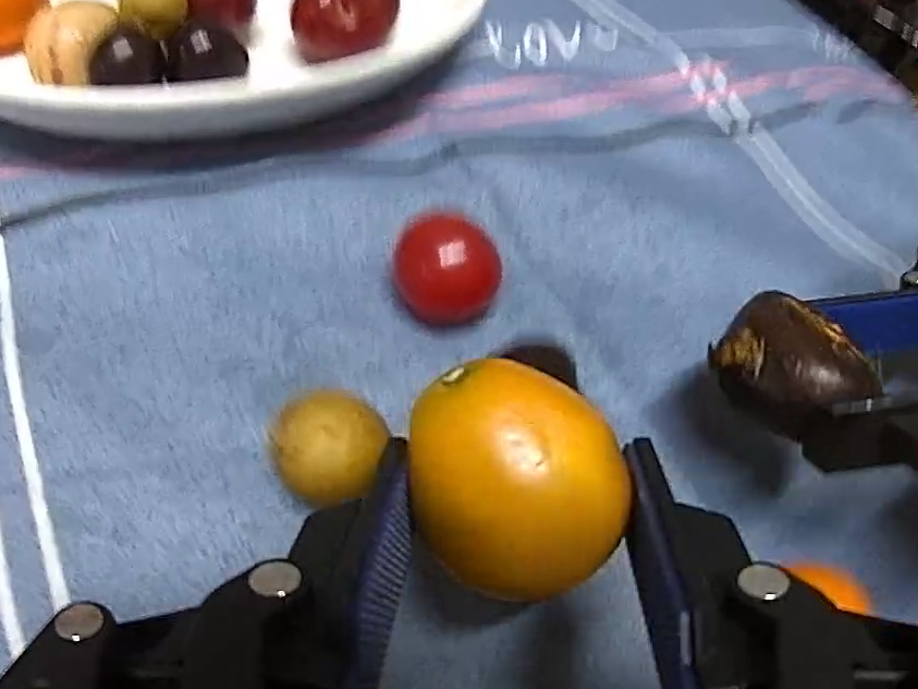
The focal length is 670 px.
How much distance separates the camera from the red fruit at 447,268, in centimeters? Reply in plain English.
The distance between the lens and the red fruit at 447,268 is 17.1 centimeters.

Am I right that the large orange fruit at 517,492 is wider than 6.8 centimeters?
No

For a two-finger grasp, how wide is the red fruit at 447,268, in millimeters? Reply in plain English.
The width across the red fruit at 447,268 works out to 29 millimeters.

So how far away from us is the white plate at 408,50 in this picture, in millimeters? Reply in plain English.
Measured from the camera, the white plate at 408,50 is 205 millimeters away.

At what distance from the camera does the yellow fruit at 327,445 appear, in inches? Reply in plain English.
Measured from the camera, the yellow fruit at 327,445 is 5.0 inches away.

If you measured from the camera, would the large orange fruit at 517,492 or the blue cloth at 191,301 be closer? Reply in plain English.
Of the large orange fruit at 517,492 and the blue cloth at 191,301, nearest the camera position is the large orange fruit.

